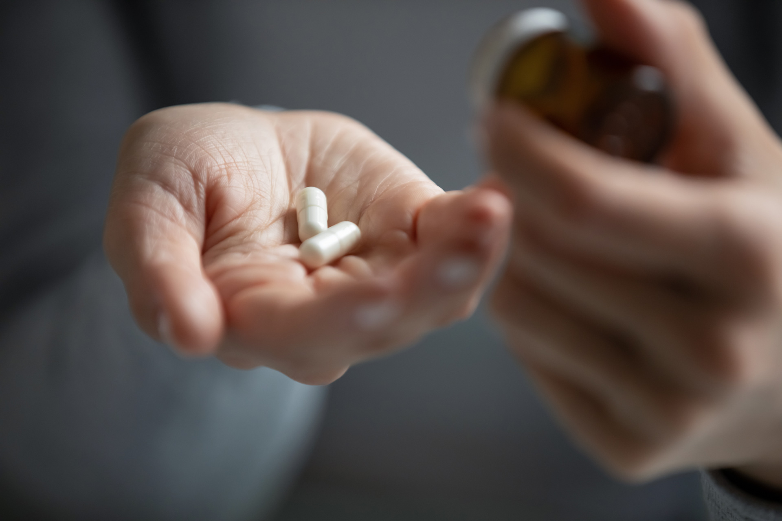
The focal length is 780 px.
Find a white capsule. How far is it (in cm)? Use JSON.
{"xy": [329, 244], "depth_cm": 23.6}
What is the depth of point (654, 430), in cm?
16.3
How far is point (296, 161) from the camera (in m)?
0.30
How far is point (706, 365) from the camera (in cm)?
15.5
